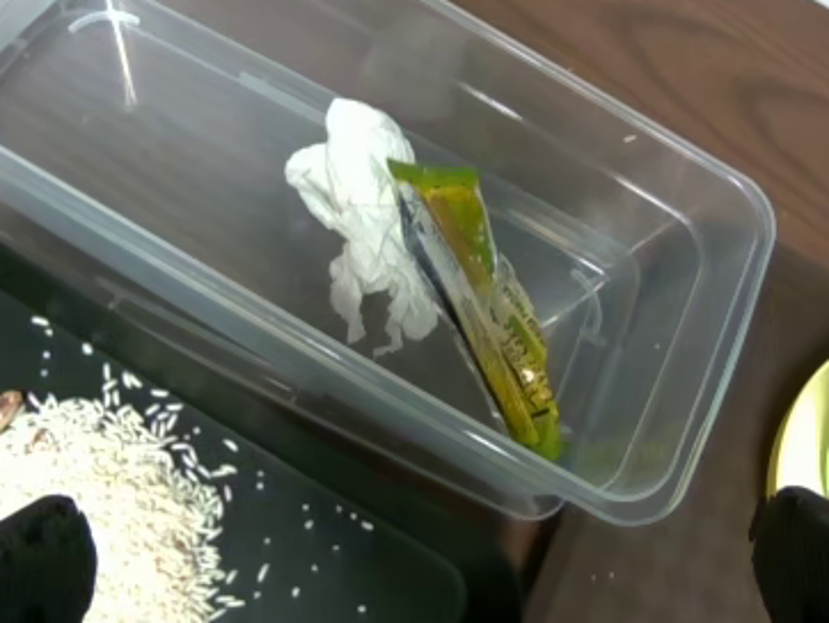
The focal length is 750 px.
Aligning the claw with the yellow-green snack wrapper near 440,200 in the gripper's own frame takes 1.0 centimeters right and 3.9 centimeters down.
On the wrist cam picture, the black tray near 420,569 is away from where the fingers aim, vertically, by 16.7 centimeters down.
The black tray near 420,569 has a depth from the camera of 29.7 centimeters.
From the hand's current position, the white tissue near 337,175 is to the left.
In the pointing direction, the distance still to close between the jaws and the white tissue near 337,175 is 22.6 centimeters.
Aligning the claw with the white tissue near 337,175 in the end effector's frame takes 3.3 centimeters left and 3.0 centimeters down.
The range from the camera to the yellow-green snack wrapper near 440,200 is 31.1 centimeters.
